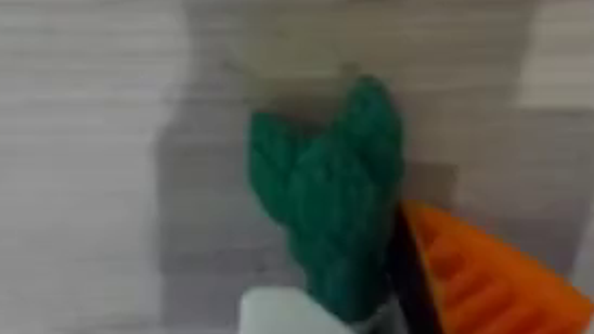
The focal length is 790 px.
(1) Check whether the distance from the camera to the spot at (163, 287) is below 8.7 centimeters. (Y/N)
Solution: N.
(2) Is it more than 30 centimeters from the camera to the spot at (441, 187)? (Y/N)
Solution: N.
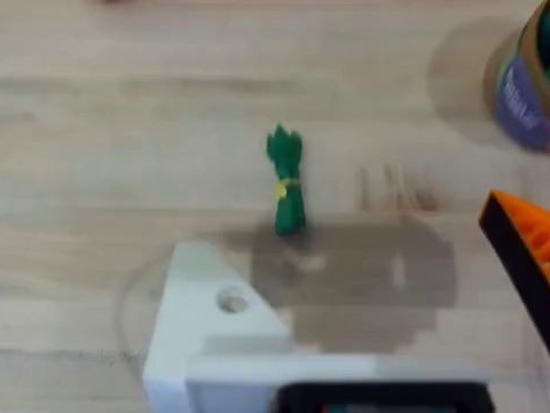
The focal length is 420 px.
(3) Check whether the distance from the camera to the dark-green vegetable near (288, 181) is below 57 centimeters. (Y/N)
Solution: Y.
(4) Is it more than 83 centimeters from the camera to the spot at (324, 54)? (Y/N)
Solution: N.
